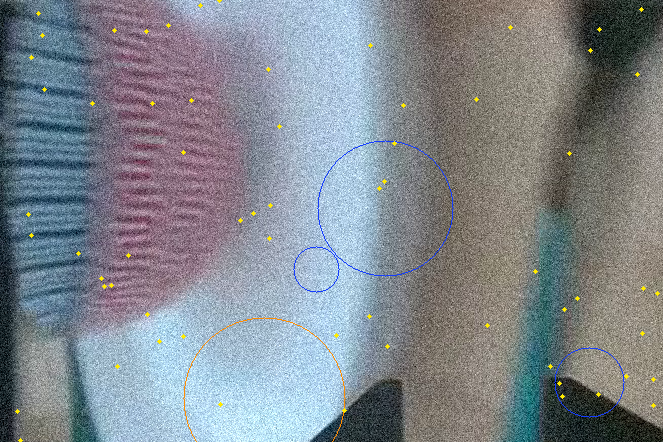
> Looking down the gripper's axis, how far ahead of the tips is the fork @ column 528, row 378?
~3.4 centimetres
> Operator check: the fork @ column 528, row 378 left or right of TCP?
Right
